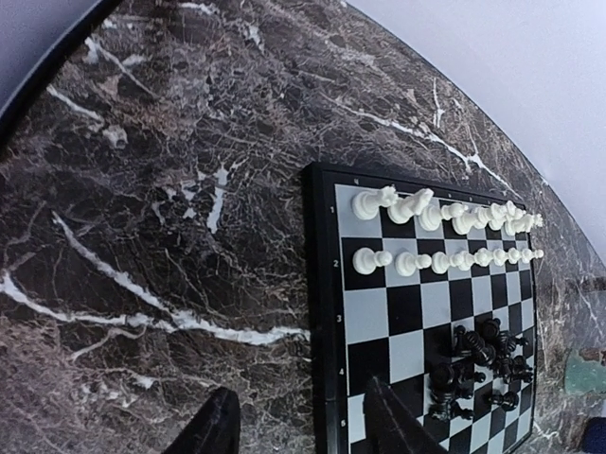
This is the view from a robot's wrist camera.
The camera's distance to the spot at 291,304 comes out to 0.19 meters.
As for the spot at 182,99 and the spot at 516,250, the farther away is the spot at 516,250.
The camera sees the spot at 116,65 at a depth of 0.17 meters.
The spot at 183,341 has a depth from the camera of 0.16 meters.
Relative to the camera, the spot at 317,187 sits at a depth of 0.19 meters.
